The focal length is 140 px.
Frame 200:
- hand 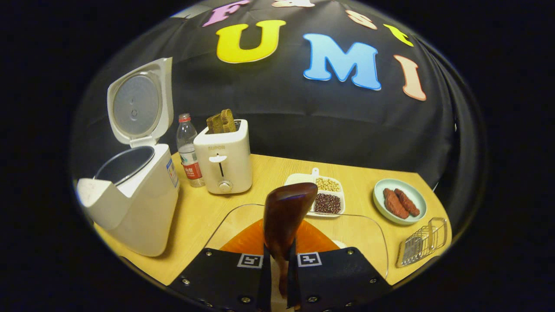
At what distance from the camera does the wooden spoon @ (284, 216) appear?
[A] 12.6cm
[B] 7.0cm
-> [B] 7.0cm
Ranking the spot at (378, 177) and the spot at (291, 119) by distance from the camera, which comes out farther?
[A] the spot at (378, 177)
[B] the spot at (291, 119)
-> [B] the spot at (291, 119)
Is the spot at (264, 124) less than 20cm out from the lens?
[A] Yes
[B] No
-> [B] No
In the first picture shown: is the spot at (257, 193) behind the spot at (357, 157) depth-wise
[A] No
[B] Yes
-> [A] No
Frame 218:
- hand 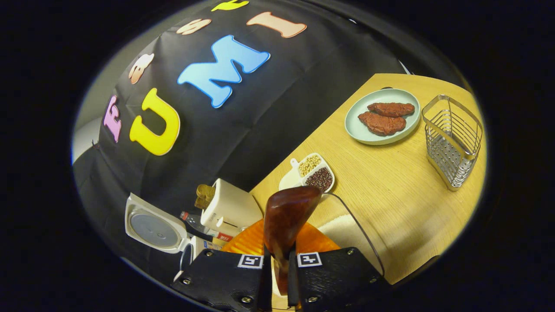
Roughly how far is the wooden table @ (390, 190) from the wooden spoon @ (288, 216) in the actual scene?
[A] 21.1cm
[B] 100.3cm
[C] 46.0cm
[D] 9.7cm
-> [A] 21.1cm
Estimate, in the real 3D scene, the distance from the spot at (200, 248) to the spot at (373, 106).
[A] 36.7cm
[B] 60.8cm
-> [B] 60.8cm
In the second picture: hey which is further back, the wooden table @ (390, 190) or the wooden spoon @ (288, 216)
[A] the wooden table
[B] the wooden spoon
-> [A] the wooden table
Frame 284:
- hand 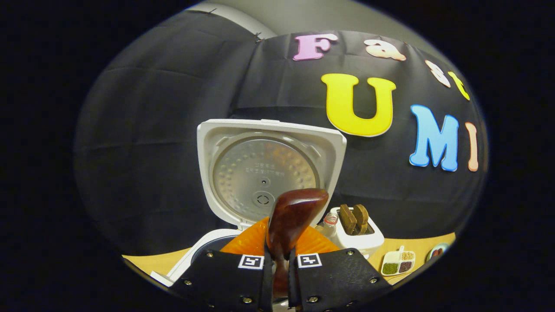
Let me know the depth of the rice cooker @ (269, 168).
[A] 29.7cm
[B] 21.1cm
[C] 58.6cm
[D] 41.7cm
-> [B] 21.1cm
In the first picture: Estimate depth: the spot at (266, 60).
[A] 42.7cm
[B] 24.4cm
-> [A] 42.7cm
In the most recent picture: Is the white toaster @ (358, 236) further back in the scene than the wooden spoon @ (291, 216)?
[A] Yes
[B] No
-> [A] Yes
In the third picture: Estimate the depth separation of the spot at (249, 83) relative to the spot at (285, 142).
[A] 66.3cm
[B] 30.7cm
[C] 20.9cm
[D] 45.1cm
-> [D] 45.1cm
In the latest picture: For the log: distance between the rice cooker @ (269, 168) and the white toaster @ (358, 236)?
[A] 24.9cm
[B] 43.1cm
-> [A] 24.9cm
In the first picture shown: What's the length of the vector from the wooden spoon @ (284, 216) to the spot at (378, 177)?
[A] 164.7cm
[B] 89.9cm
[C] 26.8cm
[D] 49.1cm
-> [D] 49.1cm
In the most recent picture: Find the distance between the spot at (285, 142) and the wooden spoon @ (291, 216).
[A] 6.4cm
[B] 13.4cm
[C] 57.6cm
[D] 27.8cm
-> [B] 13.4cm
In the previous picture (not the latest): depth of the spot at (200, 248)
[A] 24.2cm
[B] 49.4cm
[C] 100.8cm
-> [A] 24.2cm
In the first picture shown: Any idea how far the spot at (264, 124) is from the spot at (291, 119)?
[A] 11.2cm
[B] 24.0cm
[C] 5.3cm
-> [A] 11.2cm
